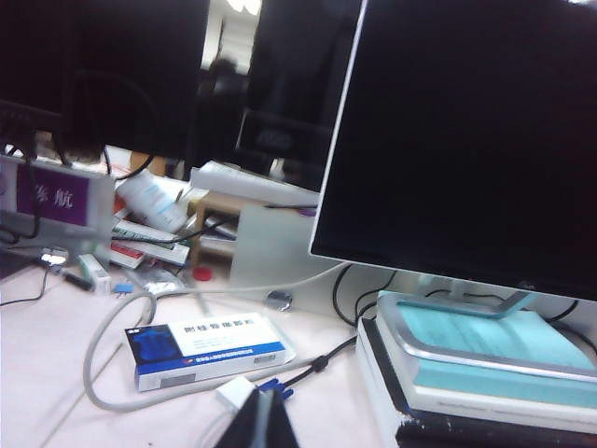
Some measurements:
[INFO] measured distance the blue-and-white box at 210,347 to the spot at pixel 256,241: 20.4 cm
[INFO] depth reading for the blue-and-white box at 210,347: 54.0 cm
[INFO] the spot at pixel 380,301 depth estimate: 58.4 cm
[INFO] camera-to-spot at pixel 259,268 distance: 70.7 cm
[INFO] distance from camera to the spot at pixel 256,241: 69.3 cm
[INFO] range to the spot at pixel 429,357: 47.4 cm
